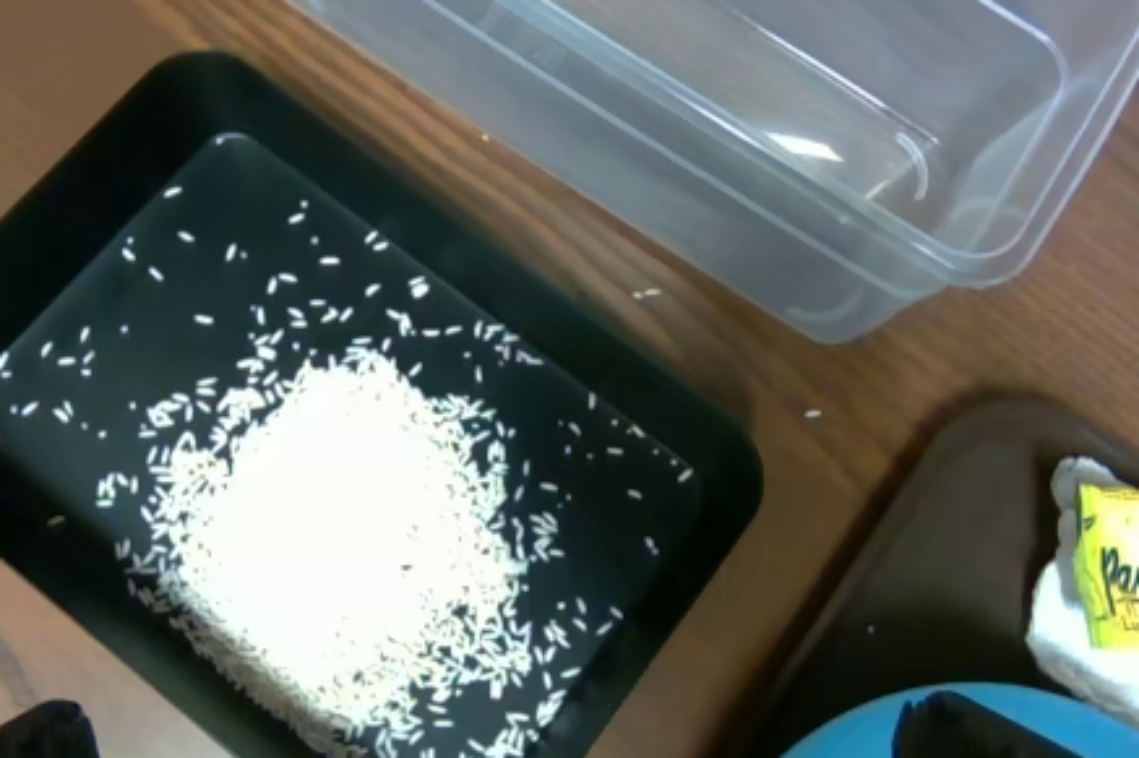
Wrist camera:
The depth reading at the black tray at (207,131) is 13.4 inches.
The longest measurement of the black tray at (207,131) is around 11.0 inches.
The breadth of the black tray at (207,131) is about 7.8 inches.
